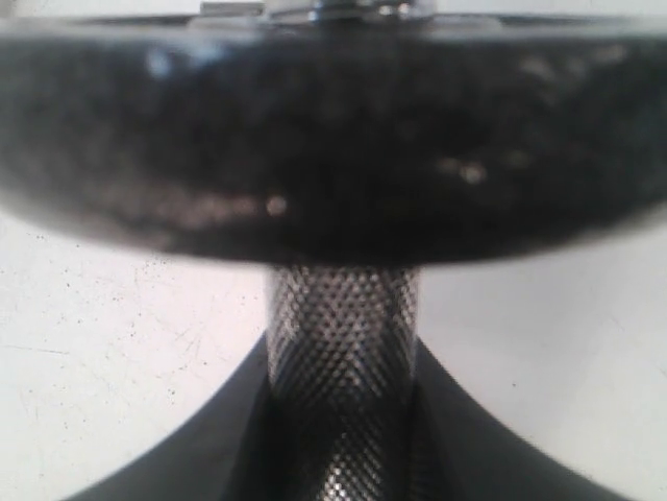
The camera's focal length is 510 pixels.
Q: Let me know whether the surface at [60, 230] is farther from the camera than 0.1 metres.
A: Yes
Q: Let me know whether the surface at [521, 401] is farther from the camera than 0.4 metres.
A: No
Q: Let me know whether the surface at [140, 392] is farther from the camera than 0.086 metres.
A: Yes
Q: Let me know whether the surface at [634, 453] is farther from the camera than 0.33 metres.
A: No
